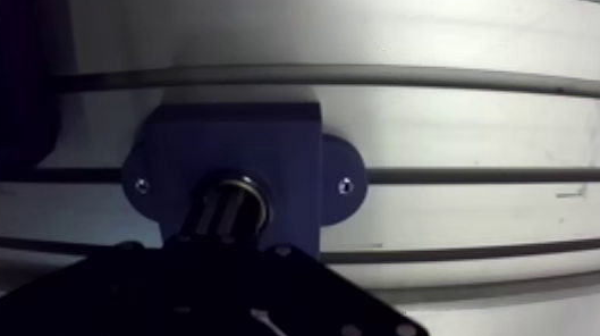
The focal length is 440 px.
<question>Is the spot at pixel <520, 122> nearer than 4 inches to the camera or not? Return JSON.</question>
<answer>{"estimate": false}</answer>
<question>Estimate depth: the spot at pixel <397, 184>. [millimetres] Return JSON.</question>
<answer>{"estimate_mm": 211}</answer>
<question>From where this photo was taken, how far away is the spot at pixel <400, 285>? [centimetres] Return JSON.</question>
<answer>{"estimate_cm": 24.1}</answer>
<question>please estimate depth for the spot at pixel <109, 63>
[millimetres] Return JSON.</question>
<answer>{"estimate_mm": 184}</answer>
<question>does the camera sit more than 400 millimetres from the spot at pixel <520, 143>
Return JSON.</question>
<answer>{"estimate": false}</answer>
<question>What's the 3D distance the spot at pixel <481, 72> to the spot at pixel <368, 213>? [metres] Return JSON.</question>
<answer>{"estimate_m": 0.090}</answer>
